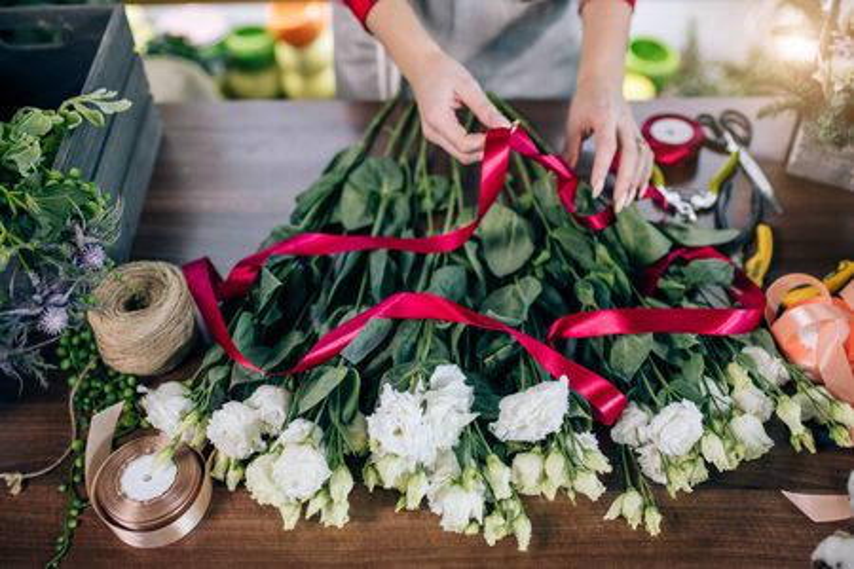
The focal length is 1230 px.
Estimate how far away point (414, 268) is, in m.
1.093
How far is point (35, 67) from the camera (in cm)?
118.3
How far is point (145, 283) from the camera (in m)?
1.037
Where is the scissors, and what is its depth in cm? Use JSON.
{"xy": [739, 143], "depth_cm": 125.6}
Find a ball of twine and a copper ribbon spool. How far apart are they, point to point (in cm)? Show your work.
Ball of twine: at (143, 319), depth ≈ 100.7 cm
Copper ribbon spool: at (154, 492), depth ≈ 96.2 cm
Difference in the image plane ≈ 13.5 cm
Depth difference = 100.7 - 96.2 = 4.5 cm
Distance = √(difference in the image plane² + depth difference²) = √(13.5² + 4.5²) = 14.2 cm
